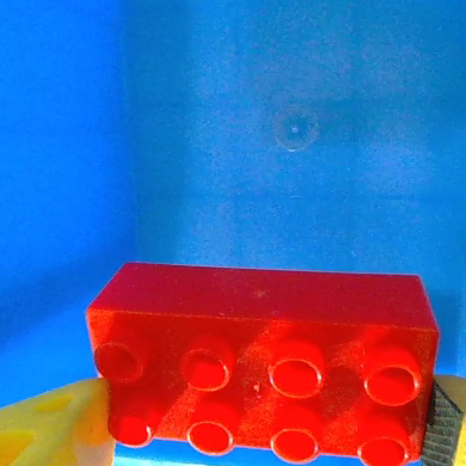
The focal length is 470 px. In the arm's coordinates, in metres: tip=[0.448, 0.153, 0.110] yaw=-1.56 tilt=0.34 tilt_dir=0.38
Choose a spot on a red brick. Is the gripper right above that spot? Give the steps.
Red brick: pixel (264, 363)
Where the gripper would land: (268, 404)
Gap right in the image ≈ 0.001 m
Gap up in the image ≈ 0.012 m
Image right, in the arm's axes = (cos(yaw), sin(yaw)) = (cos(-1.56), sin(-1.56)) = (0.011, -1.000)
Image up, in the arm's axes = (-sin(yaw), cos(yaw)) = (1.000, 0.011)
Move = gap right × image right + gap up × image up = 0.001 × (0.011, -1.000) + 0.012 × (1.000, 0.011) = (0.012, -0.001) m
Target = tip + move = (0.448, 0.153) + (0.012, -0.001) = (0.460, 0.152) m
Length of the move = √(0.012² + (-0.001)²) = 0.012 m
Lined up (within 0.02 m)? 0.012 < 0.02, so yes
